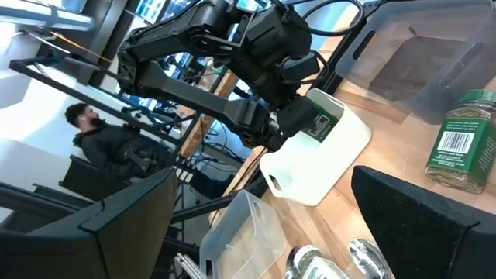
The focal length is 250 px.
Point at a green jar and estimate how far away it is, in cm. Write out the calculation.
Pixel: (460, 161)
Edge pixels: (451, 187), (485, 91)
Apparent size = √((485 − 451)² + (187 − 91)²) = 102 px
Actual size ≈ 11.0 cm
Depth = focal length × actual size / apparent size = 250 × 11.0 / 102 = 27.0 cm
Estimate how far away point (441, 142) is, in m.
0.283
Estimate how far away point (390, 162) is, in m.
0.376
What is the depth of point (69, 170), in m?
3.314
